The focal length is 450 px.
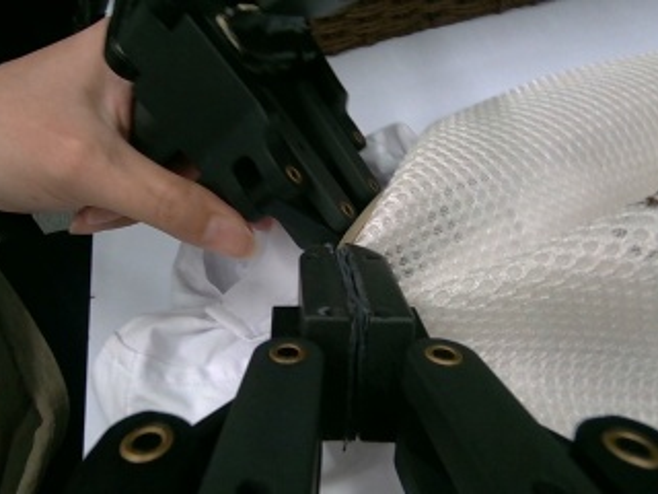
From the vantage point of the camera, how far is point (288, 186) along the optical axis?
0.466 ft

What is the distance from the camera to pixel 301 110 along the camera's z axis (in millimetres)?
164

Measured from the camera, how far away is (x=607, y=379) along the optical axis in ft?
0.506

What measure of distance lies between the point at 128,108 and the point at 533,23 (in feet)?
0.991

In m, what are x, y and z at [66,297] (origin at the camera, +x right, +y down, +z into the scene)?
(-0.228, 0.044, 0.370)

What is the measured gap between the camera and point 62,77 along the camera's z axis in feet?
0.502

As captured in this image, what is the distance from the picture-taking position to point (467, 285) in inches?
5.14

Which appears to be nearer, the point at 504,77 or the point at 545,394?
the point at 545,394

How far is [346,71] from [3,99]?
9.34 inches

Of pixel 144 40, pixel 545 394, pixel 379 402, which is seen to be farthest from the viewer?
pixel 545 394

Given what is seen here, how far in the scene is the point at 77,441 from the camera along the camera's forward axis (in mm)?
324

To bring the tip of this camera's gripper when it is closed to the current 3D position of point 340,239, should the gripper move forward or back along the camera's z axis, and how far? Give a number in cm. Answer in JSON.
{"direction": "forward", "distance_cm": 4.6}

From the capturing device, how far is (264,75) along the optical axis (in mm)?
143

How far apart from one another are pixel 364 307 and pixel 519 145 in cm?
10.7

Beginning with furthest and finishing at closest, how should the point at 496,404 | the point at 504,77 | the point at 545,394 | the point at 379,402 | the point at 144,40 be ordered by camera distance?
1. the point at 504,77
2. the point at 545,394
3. the point at 144,40
4. the point at 379,402
5. the point at 496,404

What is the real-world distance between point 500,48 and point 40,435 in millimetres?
434

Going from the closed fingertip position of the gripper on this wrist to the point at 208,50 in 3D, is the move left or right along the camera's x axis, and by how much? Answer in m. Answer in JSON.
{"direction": "left", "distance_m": 0.033}

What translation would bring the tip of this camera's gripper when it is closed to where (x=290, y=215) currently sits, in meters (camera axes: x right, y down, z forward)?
(-0.013, -0.017, 0.041)

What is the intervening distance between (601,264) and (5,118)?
0.198 metres

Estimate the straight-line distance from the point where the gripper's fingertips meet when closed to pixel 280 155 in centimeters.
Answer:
4.7

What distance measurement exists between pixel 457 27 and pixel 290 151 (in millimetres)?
263

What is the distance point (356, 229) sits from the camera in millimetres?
154

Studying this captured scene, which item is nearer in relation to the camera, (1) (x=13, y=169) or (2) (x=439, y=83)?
(1) (x=13, y=169)

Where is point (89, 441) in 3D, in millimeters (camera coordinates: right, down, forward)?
(-124, 101, 221)

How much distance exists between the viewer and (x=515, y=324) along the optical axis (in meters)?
0.136

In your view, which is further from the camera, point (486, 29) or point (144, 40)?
point (486, 29)

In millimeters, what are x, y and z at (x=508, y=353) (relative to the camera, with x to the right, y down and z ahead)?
(54, 32, 140)
